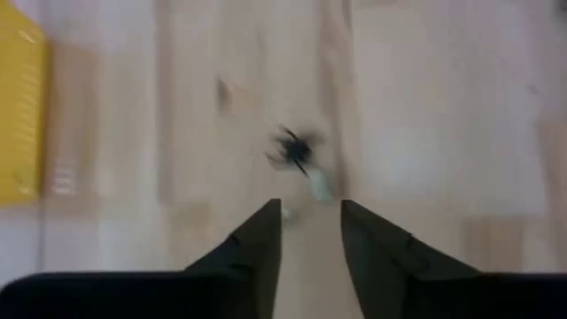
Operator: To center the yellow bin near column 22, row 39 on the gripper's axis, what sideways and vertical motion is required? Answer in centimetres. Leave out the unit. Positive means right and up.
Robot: (-18.9, 6.8)
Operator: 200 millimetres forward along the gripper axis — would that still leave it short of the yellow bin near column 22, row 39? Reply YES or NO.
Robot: NO
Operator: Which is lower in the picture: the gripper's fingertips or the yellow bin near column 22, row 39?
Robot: the gripper's fingertips
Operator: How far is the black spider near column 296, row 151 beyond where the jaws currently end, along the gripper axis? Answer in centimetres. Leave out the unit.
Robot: 6.5
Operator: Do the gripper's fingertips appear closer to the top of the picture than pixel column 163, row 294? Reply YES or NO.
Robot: YES
